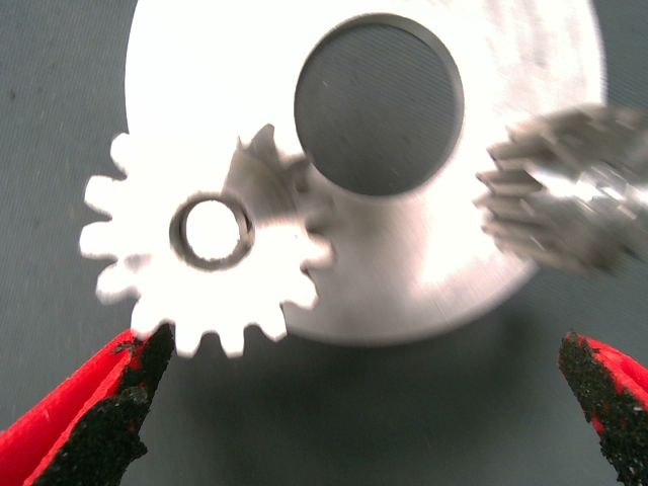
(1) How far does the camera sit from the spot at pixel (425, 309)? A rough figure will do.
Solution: About 127 millimetres.
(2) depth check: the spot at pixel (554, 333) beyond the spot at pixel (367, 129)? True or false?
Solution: True.
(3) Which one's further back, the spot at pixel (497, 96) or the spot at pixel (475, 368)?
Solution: The spot at pixel (475, 368).
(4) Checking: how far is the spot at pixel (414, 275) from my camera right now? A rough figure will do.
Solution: About 124 millimetres.
